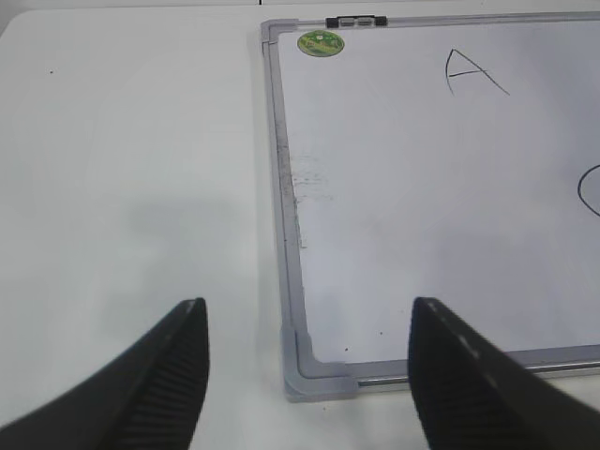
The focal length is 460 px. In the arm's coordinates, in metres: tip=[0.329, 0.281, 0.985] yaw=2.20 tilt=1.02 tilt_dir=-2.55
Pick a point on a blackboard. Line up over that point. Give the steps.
Blackboard: pixel (298, 282)
Spot straight below the gripper: below the image
Error right in the image ~ 0.008 m
Error up in the image ~ 0.118 m
Image right, in the arm's axes = (cos(yaw), sin(yaw)) = (cos(2.20), sin(2.20)) = (-0.589, 0.808)
Image up, in the arm's axes = (-sin(yaw), cos(yaw)) = (-0.808, -0.589)
Move = error right * image right + error up * image up = 0.008 * (-0.589, 0.808) + 0.118 * (-0.808, -0.589) = (-0.100, -0.063) m
New position = tip + move = (0.329, 0.281) + (-0.100, -0.063) = (0.229, 0.218) m
Distance to move = sqrt((-0.100)**2 + (-0.063)**2) = 0.118 m
Lined up already (within 0.02 m)? 0.118 >= 0.02, so no
